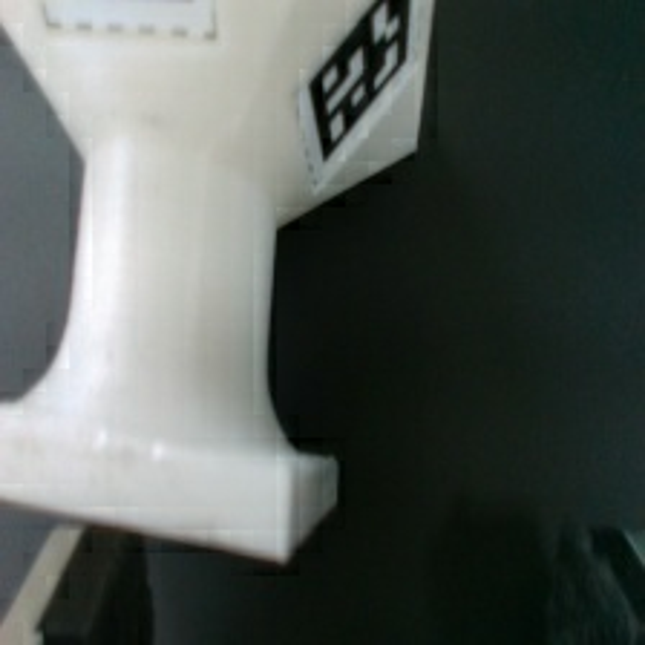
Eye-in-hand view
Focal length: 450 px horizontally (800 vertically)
Depth estimate for the point at column 131, row 208, please. Looks like 0.075 m.
Which is farther out, the point at column 272, row 390 or the point at column 159, row 205? The point at column 272, row 390 lies farther out.
How far does the point at column 156, row 551 lie from the point of view of this shot? That's 0.109 m.
how far between the point at column 505, row 444 and the point at column 370, row 433 Straight line: 0.031 m.
what depth is the point at column 505, row 444 at It's roughly 0.106 m from the lens.
Give me the depth of the point at column 318, row 384. Looks like 0.114 m.
